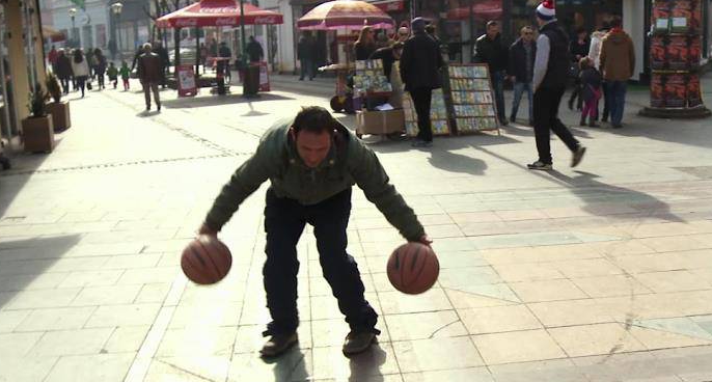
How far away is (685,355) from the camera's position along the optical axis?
13.8 feet

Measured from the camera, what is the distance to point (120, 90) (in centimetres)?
3192

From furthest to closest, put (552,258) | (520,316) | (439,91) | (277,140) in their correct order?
(439,91) → (552,258) → (520,316) → (277,140)

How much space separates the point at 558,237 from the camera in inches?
258

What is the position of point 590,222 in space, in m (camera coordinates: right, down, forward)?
(1.98, 0.27, 6.98)

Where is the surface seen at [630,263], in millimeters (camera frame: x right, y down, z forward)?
(1927, 507, 5787)

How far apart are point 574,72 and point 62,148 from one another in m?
9.93

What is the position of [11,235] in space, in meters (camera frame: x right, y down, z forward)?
(-2.99, 0.38, 7.39)

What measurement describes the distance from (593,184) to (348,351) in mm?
5087

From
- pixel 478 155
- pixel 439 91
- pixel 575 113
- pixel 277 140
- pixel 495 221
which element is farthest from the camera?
pixel 575 113

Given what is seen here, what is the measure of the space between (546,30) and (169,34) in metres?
57.0

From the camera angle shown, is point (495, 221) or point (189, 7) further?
point (189, 7)

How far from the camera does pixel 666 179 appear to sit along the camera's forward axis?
8.81 meters

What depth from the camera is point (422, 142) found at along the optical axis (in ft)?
39.0

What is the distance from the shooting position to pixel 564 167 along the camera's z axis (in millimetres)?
9750

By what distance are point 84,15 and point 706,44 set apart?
59.8 meters

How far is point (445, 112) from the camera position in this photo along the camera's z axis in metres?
12.8

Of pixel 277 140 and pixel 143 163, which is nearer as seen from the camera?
pixel 277 140

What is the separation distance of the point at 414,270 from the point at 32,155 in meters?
10.1

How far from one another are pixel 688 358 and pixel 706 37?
29004mm

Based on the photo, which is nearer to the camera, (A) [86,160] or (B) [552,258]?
(B) [552,258]

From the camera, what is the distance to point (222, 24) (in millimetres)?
24272

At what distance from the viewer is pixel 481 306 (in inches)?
198
